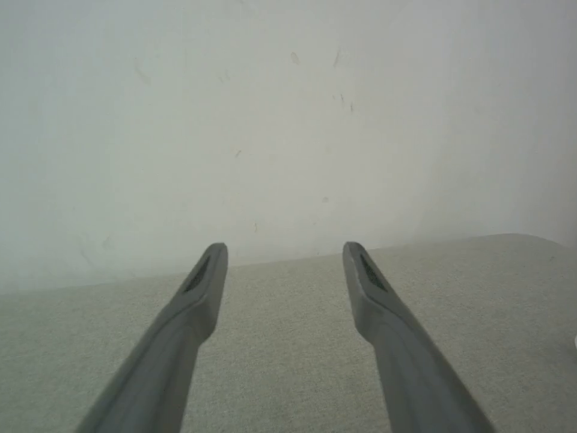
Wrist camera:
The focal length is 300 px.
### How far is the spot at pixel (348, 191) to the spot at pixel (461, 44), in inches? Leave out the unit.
11.7

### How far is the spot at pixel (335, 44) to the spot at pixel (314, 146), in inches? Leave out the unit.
5.8

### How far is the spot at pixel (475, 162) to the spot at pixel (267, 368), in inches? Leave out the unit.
22.2

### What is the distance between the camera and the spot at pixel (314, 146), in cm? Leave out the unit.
47.2

